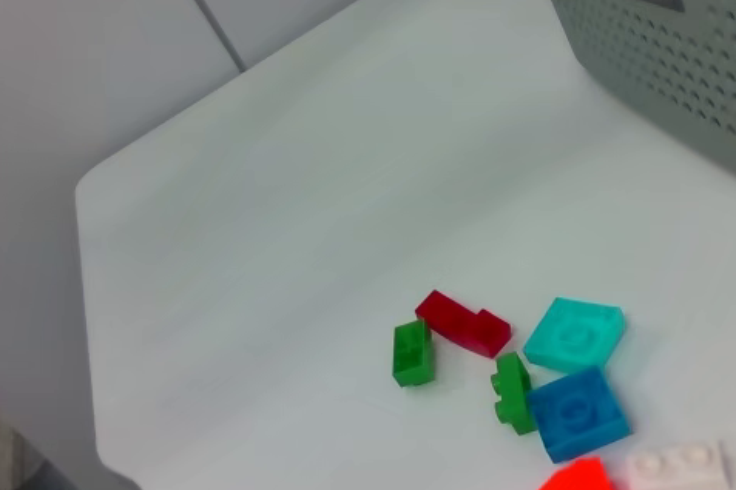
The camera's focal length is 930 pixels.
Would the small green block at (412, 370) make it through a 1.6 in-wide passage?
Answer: Yes.
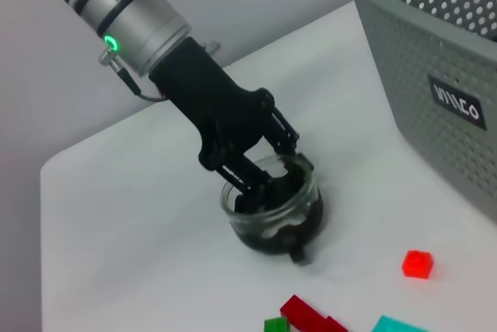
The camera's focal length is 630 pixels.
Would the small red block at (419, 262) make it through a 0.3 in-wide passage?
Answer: No.
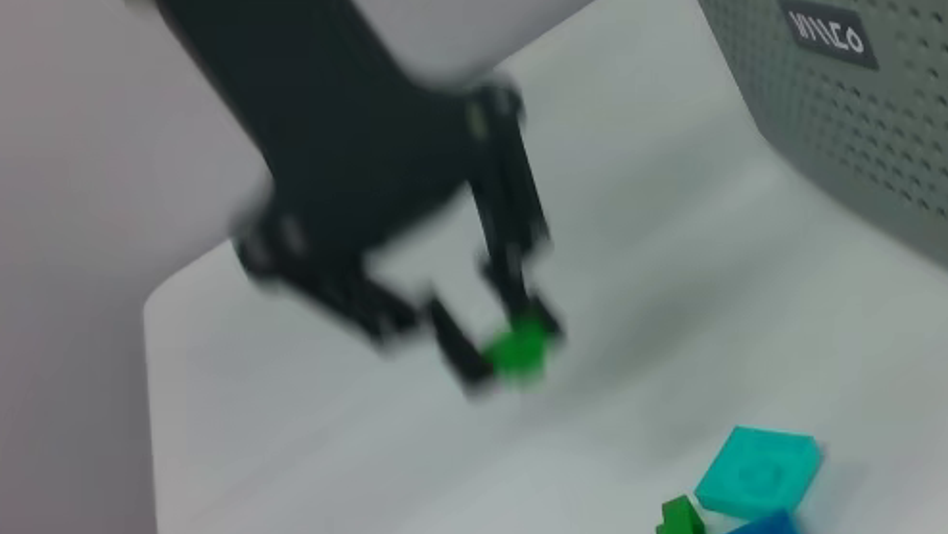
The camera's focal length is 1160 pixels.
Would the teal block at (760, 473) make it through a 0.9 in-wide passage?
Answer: No.
